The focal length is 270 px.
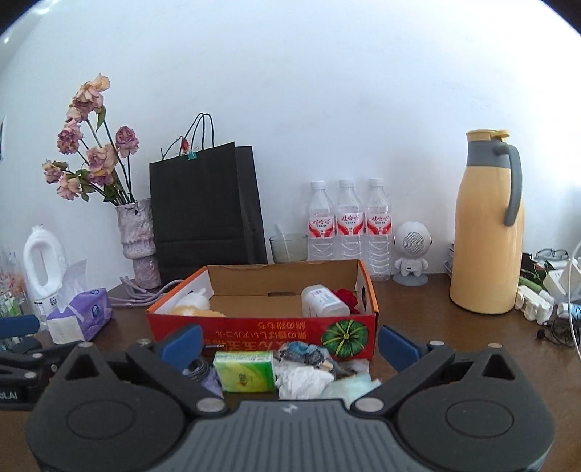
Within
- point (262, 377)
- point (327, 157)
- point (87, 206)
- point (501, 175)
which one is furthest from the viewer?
point (87, 206)

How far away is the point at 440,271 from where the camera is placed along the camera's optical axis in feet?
1.935

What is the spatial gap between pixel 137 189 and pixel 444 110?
2.813 ft

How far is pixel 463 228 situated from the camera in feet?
1.301

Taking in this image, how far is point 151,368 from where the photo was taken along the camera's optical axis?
6.8 cm

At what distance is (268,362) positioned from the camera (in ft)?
0.900

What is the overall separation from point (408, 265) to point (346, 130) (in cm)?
32.9

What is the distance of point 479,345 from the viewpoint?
0.303 m

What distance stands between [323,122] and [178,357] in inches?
23.10

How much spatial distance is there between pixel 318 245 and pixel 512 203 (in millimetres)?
396

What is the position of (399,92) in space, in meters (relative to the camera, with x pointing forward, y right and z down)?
(0.493, 0.247, -0.388)

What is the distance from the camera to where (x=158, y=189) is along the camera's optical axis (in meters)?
0.571

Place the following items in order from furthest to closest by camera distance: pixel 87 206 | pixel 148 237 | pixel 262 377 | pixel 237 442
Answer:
pixel 87 206
pixel 148 237
pixel 262 377
pixel 237 442

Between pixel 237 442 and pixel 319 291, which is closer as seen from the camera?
pixel 237 442

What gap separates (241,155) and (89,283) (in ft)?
2.780

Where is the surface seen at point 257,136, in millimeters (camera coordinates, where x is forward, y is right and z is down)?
(591, -82, -298)

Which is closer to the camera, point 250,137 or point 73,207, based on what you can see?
point 250,137

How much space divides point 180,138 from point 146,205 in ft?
0.620

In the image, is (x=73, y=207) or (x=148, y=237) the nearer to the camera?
(x=148, y=237)

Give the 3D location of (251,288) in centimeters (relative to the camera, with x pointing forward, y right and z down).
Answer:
(56.4, -8.4, 5.6)

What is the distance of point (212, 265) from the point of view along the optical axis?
1.856 ft

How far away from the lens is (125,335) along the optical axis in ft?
1.401

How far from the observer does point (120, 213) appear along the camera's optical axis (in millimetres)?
594
